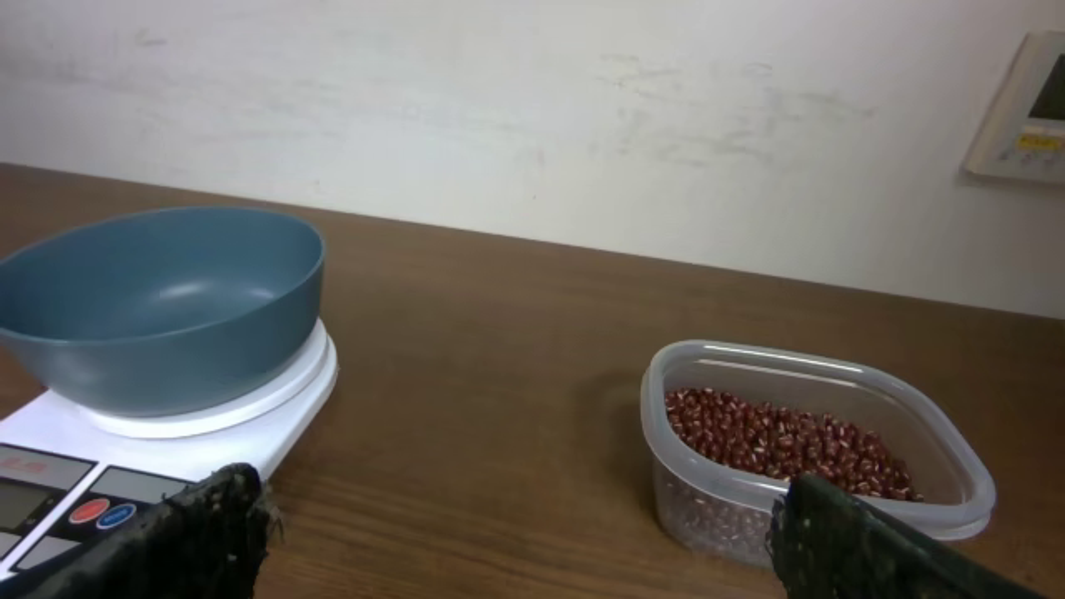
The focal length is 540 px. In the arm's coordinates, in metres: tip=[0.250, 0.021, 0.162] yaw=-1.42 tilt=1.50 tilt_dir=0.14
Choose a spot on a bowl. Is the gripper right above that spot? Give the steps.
Bowl: at (160, 300)
Going straight down, the gripper lands: below the picture
Gap right in the picture ≈ -0.246 m
Gap up in the picture ≈ 0.256 m
Picture right, in the arm's axes = (cos(yaw), sin(yaw)) = (cos(-1.42), sin(-1.42)) = (0.150, -0.989)
Picture up, in the arm's axes = (-sin(yaw), cos(yaw)) = (0.989, 0.150)
Move = gap right * picture right + gap up * picture up = -0.246 * (0.150, -0.989) + 0.256 * (0.989, 0.150) = (0.216, 0.282) m
Target = tip + move = (0.250, 0.021) + (0.216, 0.282) = (0.466, 0.303) m
Length of the move = sqrt(0.216^2 + 0.282^2) = 0.355 m
Lined up (within 0.02 m)? 0.355 >= 0.02, so no
